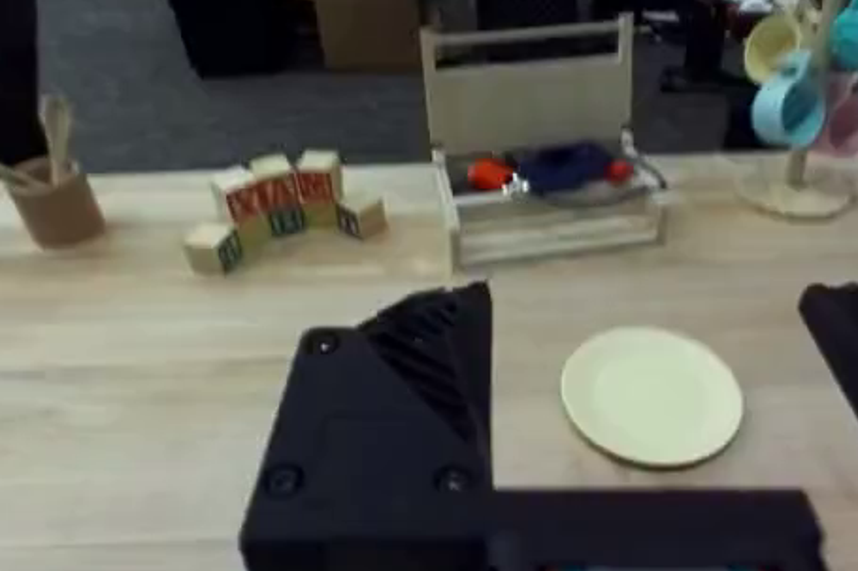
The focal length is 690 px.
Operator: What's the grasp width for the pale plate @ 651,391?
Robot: 0.114 meters
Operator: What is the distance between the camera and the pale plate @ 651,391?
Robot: 0.453 meters
